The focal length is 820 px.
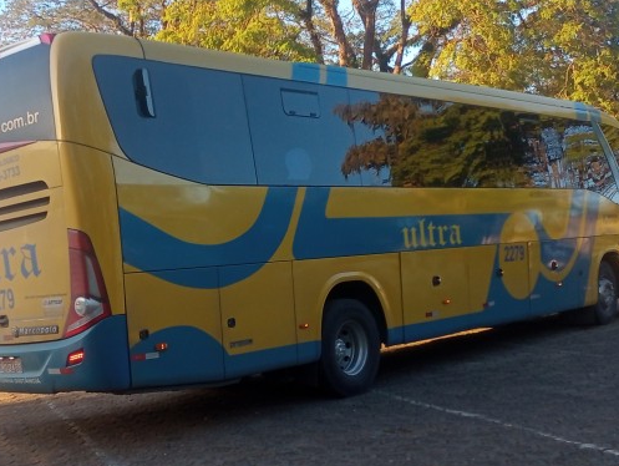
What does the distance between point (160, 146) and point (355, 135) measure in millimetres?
2626

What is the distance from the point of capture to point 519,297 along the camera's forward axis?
1097 cm

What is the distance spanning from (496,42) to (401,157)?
31.4 feet

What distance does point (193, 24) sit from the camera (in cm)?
1938

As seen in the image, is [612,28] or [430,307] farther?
[612,28]

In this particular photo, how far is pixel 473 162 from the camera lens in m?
10.5

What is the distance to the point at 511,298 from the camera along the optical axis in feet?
35.5

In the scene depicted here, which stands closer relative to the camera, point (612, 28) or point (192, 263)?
point (192, 263)

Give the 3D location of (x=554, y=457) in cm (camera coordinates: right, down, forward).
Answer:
(175, 160, 580)

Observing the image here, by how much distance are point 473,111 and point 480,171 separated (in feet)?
2.57

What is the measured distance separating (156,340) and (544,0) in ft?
50.3

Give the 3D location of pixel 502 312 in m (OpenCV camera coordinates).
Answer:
(2.52, 1.03, 10.65)

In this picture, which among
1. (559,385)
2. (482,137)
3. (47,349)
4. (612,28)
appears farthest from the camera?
(612,28)

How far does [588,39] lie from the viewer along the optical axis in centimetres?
1958

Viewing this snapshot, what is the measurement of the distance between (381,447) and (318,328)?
1.92 m

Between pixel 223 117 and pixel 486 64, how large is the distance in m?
12.4

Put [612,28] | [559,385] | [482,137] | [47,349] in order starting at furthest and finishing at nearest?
[612,28] → [482,137] → [559,385] → [47,349]

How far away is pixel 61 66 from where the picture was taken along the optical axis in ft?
21.2

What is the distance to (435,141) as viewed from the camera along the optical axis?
986cm

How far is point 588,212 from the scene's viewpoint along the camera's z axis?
495 inches

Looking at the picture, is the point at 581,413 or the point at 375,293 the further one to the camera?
the point at 375,293

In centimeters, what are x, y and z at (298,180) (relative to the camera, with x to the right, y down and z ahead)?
(-11, -52, 810)

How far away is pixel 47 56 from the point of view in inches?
258
